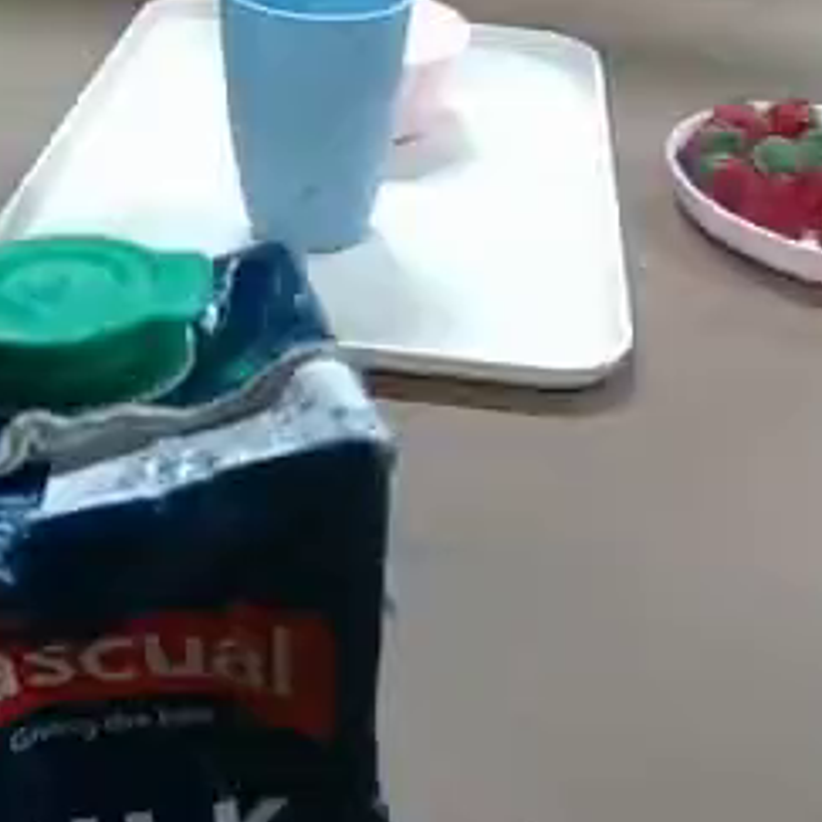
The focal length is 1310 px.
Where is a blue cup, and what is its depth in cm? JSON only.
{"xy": [312, 25], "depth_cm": 49.3}
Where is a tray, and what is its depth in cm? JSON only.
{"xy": [485, 275], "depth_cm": 56.4}
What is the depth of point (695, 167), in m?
0.64
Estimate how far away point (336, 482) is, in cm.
13.8
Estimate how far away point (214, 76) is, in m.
0.70
